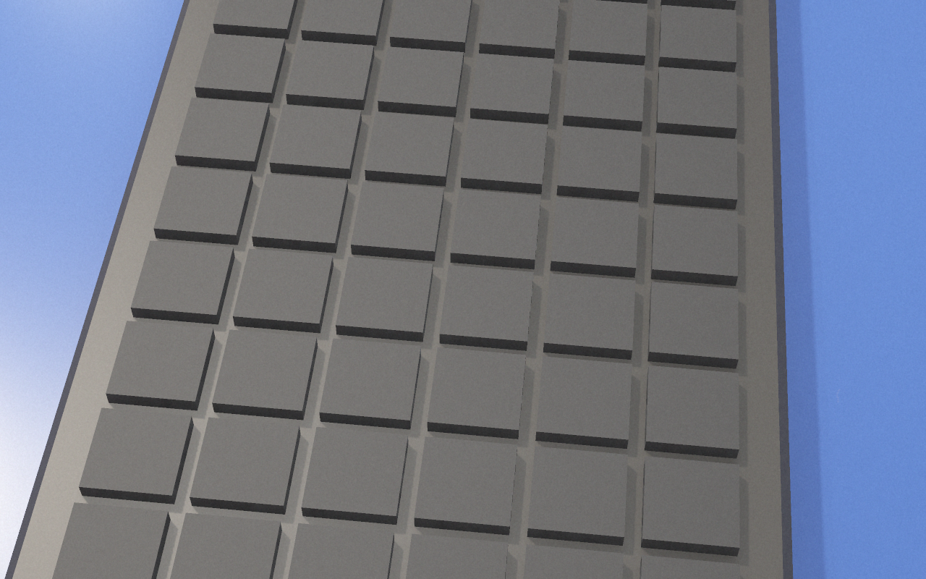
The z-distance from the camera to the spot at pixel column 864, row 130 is 34 cm.
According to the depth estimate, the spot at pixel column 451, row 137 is 31 cm from the camera.
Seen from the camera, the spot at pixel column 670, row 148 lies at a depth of 31 cm.
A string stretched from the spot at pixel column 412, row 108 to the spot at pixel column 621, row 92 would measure 4 cm.
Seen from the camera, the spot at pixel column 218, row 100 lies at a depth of 32 cm.
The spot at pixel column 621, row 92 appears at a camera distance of 32 cm.
